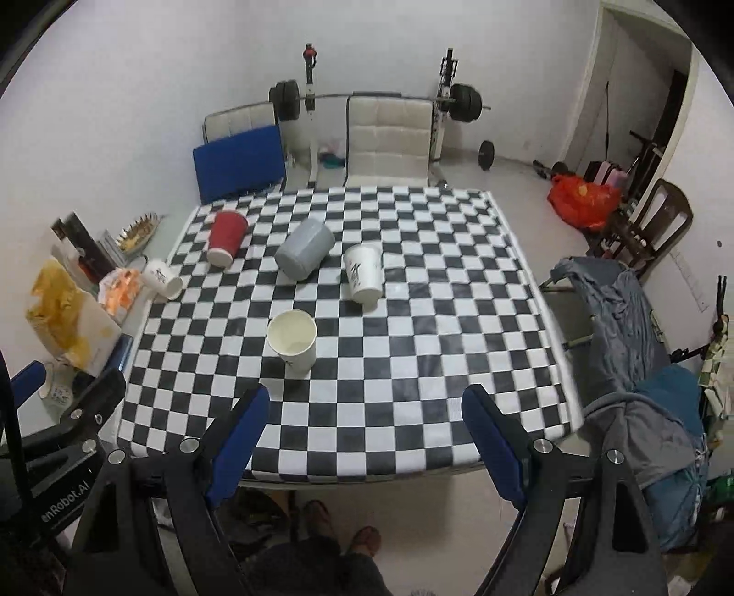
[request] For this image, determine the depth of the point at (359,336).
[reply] Roughly 19.2 in from the viewpoint.
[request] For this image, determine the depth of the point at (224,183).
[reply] Roughly 46.6 in from the viewpoint.
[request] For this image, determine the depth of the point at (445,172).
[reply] Roughly 84.2 in from the viewpoint.
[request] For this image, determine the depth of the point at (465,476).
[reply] Roughly 37.2 in from the viewpoint.
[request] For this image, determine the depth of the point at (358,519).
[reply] Roughly 34.0 in from the viewpoint.
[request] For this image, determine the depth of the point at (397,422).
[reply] Roughly 16.1 in from the viewpoint.
